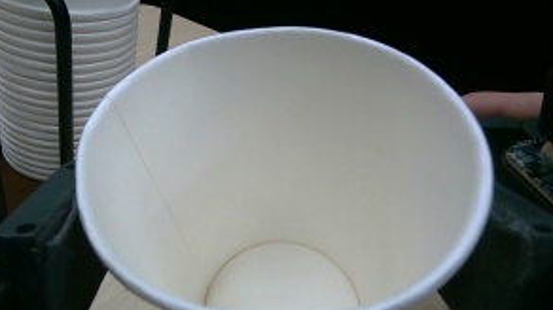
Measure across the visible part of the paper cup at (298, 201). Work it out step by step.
Physical size ≈ 6.4 cm
Edges: (78, 201), (491, 201)
Size in pixels = 491 − 78 = 413 px
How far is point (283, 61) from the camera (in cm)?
9.3
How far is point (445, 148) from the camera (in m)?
0.074
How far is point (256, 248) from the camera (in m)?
0.143
